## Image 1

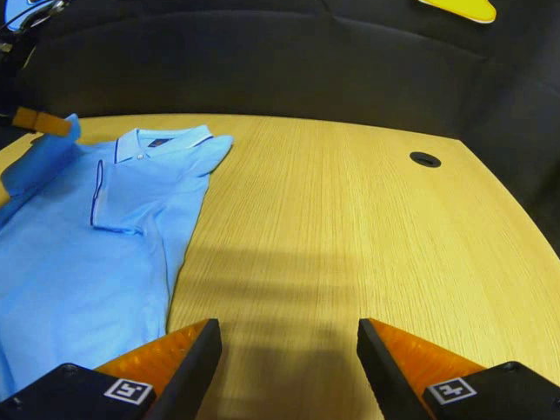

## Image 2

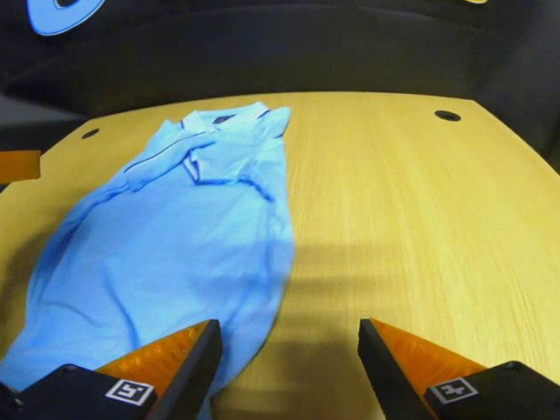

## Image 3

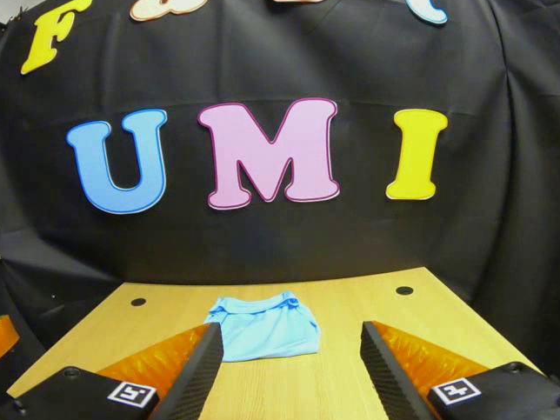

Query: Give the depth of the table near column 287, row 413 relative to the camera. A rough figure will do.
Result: 369 mm
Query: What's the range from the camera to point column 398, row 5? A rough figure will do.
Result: 559 mm
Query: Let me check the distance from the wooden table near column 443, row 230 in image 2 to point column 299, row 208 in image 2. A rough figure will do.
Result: 152 mm
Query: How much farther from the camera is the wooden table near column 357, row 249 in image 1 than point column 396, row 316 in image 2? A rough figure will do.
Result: 61 mm
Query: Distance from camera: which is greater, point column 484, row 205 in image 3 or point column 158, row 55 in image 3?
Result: point column 484, row 205 in image 3
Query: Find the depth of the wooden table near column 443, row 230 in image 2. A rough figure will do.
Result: 240 mm
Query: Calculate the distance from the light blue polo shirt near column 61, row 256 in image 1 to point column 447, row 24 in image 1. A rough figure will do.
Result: 659 mm
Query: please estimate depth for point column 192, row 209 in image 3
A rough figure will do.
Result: 764 mm
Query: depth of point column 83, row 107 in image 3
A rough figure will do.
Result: 605 mm
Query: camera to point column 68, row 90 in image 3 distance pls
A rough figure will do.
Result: 566 mm
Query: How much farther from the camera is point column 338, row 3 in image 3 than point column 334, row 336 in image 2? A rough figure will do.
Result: 387 mm
